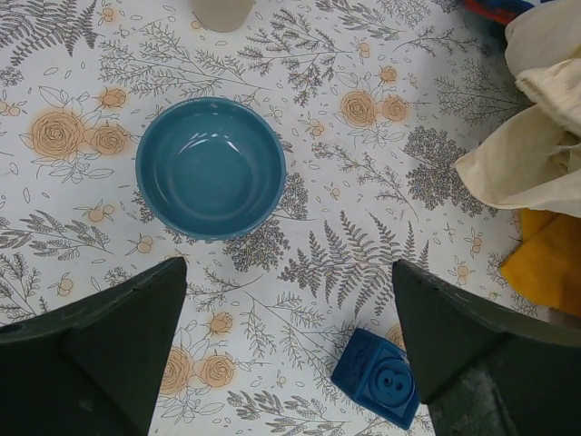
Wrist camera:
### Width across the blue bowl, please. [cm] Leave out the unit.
11.6

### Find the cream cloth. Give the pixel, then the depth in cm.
[536, 136], 29.4 cm

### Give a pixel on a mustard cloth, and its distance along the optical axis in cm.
[549, 263], 36.6 cm

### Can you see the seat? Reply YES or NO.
NO

